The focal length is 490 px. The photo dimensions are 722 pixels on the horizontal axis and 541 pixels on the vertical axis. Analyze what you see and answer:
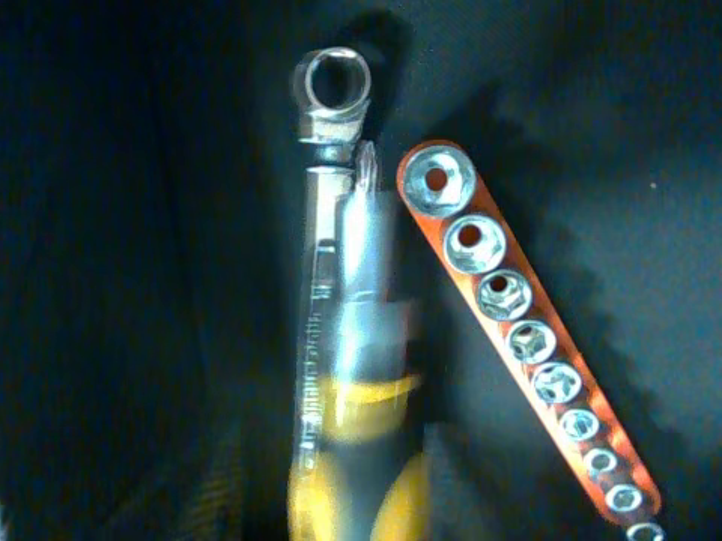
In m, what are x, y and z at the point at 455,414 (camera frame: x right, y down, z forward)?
(0.028, 0.042, 0.146)

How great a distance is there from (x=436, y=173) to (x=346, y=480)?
0.277 feet

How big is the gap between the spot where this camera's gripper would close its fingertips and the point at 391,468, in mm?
47

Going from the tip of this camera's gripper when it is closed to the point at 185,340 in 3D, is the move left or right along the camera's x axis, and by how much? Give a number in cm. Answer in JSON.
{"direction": "left", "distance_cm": 4.4}

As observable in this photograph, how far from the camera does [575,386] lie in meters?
0.125

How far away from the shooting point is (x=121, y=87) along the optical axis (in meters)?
0.113

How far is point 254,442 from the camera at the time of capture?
0.503ft

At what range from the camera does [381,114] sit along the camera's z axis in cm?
12.4

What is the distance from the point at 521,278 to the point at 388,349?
1.47 inches

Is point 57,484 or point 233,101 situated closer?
point 57,484

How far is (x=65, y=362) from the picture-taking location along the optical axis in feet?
0.302

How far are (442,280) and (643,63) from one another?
0.069m

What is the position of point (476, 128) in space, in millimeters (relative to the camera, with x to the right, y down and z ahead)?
(28, -35, 123)

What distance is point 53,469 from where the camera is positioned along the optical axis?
78mm

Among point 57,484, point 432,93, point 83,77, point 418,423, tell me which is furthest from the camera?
point 418,423

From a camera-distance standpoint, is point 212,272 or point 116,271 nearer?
point 116,271

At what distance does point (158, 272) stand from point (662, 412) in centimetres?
14.4

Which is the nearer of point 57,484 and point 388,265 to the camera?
point 57,484

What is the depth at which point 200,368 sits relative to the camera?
0.466 ft

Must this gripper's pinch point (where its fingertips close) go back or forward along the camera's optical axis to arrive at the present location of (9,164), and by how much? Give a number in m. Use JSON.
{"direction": "back", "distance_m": 0.020}

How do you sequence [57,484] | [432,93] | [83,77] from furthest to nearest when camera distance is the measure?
[432,93] → [83,77] → [57,484]

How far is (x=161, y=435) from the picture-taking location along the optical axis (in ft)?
0.395

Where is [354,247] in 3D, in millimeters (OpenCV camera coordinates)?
(-2, -6, 122)

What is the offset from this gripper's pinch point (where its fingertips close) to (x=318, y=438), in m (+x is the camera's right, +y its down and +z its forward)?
(-0.006, 0.012, 0.040)

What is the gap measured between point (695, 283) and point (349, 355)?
3.59 inches

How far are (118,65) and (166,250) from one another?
1.83 inches

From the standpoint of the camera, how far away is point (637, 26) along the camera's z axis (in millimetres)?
114
